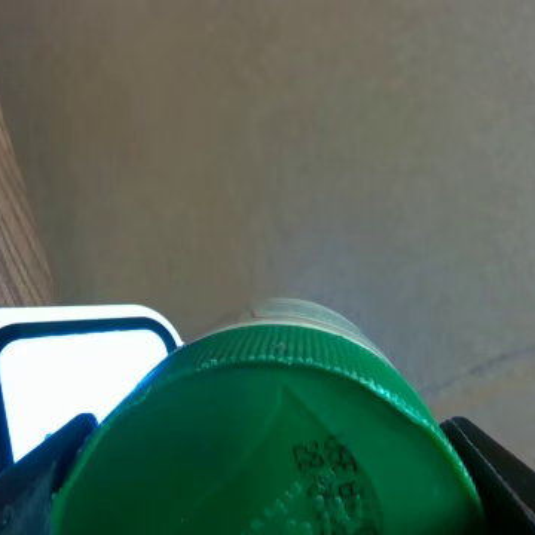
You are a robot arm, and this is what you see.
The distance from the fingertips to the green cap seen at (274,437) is 3 centimeters.
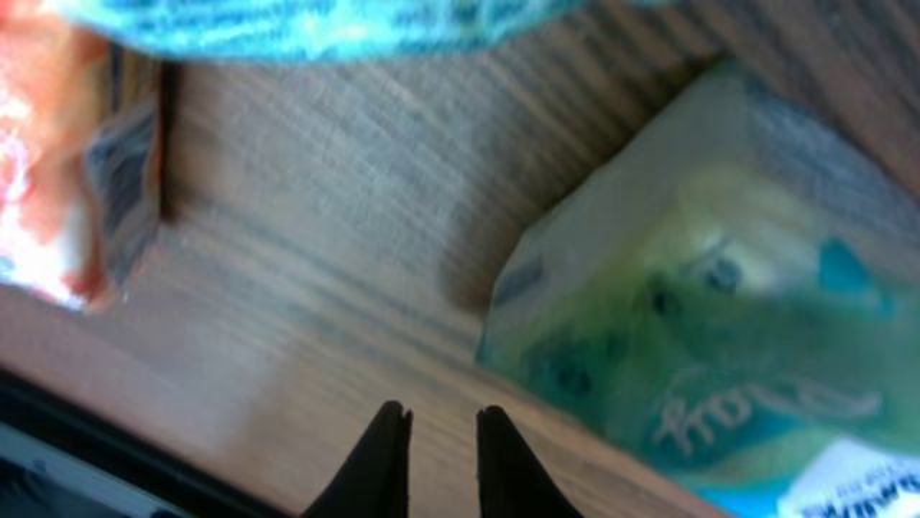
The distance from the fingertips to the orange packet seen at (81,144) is 8 centimeters.
